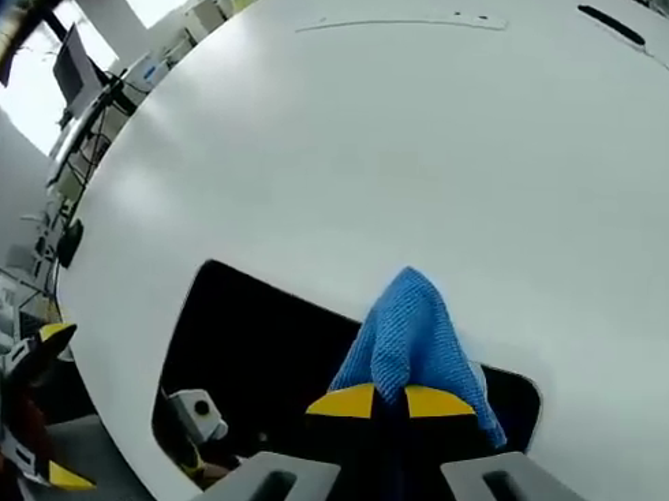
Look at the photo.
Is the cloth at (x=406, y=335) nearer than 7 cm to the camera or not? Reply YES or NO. NO
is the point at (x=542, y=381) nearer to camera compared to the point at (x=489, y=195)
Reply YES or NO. YES
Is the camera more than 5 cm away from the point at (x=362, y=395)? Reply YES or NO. YES
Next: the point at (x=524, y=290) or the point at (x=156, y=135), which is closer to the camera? The point at (x=524, y=290) sits closer.
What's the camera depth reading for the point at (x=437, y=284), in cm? Roughly 13.8 cm.
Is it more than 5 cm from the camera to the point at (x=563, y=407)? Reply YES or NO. YES
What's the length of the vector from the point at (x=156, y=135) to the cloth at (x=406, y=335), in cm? Roughly 45.4 cm.
